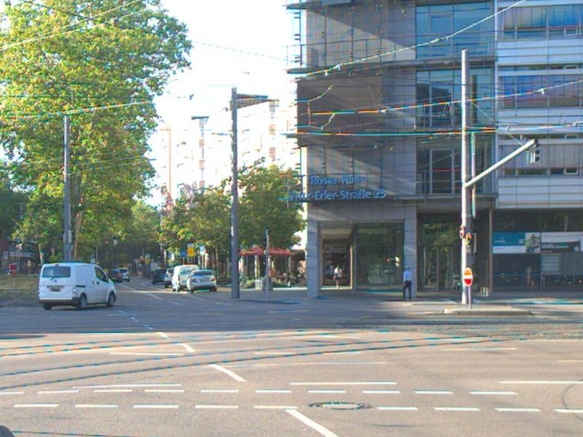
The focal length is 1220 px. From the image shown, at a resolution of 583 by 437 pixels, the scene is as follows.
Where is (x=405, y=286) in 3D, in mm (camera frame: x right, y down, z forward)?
(5741, 3280, 62215)

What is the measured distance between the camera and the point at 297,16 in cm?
6468

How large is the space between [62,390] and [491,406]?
219 inches

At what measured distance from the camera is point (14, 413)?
1291 centimetres

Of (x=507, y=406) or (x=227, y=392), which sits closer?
(x=507, y=406)

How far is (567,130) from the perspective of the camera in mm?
61488

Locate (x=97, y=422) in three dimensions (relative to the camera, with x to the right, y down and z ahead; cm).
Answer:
(-199, 199, 1235)

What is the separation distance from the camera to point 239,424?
40.6 feet

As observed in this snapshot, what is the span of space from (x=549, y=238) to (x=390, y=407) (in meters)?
50.9

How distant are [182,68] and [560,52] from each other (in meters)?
23.0

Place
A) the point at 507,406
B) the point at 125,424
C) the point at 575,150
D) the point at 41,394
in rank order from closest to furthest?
the point at 125,424, the point at 507,406, the point at 41,394, the point at 575,150

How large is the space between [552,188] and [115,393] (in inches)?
1916

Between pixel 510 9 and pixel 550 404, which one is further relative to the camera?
pixel 510 9

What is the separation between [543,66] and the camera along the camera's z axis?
2437 inches

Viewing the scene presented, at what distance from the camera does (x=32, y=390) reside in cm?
1594

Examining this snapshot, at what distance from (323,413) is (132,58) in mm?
54392

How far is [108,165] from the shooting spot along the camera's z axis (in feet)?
248

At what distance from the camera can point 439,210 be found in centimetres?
6742

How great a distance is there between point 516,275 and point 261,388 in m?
49.1

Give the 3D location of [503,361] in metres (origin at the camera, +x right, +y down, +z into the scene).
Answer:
(3.51, 2.27, 20.58)

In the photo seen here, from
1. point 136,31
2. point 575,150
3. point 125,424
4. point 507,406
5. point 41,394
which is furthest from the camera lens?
point 136,31

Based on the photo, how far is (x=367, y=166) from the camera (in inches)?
2537

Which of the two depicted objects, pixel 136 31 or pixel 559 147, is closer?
pixel 559 147
